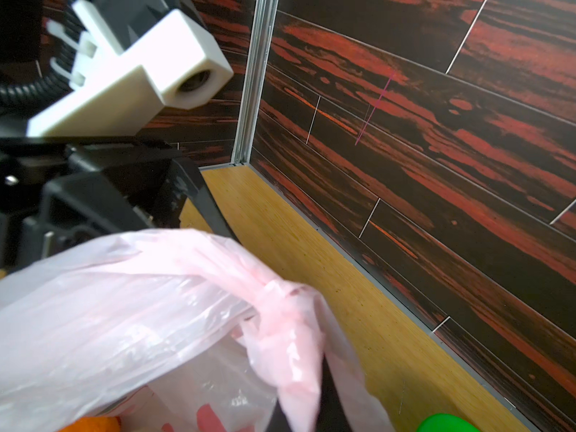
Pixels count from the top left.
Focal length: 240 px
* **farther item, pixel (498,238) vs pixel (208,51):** pixel (498,238)
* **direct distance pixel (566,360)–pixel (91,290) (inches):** 22.3
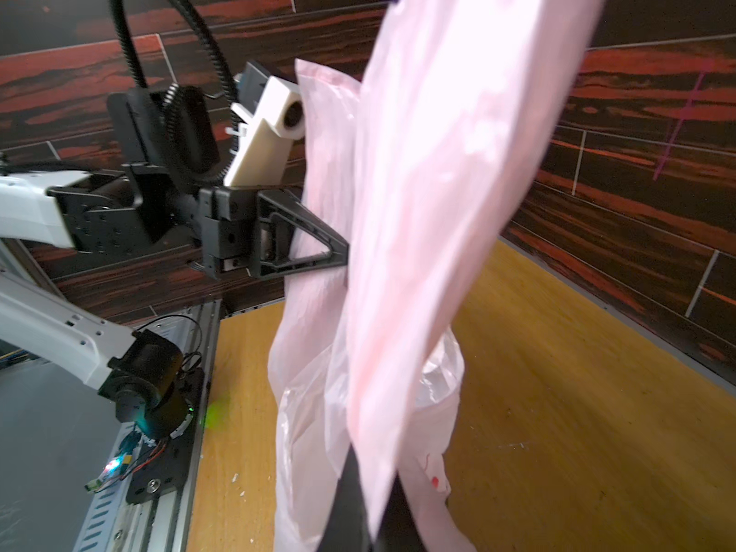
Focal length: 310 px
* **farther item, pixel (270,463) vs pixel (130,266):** pixel (130,266)
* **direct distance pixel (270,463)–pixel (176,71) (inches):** 24.1
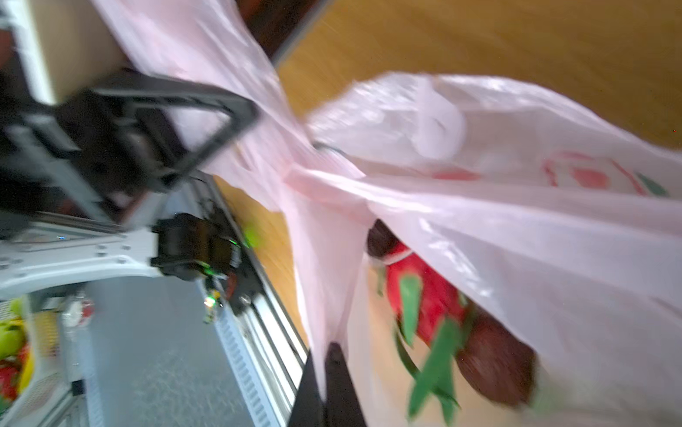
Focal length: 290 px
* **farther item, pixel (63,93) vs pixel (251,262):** pixel (251,262)
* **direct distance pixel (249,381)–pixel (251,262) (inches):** 7.0
